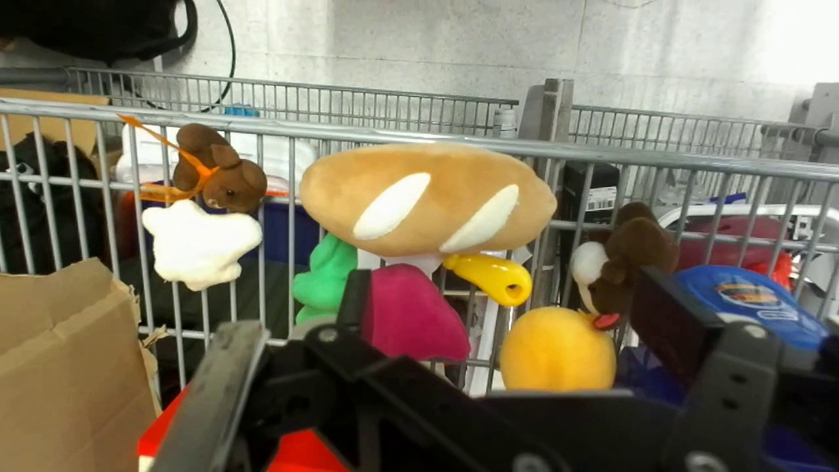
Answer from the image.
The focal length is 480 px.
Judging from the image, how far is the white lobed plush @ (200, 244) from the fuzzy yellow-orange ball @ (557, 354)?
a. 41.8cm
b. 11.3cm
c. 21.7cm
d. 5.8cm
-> c. 21.7cm
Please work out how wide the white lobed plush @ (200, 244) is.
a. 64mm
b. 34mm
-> a. 64mm
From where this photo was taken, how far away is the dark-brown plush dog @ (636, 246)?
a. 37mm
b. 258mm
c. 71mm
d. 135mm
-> b. 258mm
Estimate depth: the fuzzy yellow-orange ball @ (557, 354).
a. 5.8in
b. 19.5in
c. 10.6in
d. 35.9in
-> c. 10.6in
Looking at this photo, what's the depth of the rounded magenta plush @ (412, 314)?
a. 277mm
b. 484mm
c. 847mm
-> a. 277mm
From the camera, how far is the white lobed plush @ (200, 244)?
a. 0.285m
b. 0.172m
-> a. 0.285m
